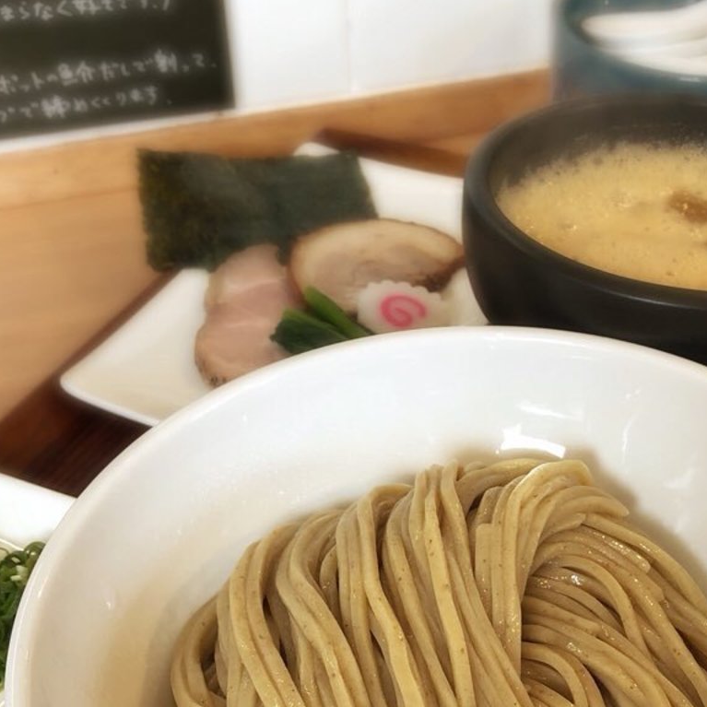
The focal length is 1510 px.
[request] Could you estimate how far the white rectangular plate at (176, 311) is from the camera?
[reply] approx. 61.0 cm
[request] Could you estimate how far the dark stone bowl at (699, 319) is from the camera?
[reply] approx. 45.0 cm
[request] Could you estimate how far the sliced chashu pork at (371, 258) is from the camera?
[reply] approx. 62.7 cm
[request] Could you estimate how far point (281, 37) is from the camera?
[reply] approx. 62.6 cm
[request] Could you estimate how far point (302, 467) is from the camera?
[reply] approx. 45.9 cm
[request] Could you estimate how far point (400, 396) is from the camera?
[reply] approx. 46.1 cm
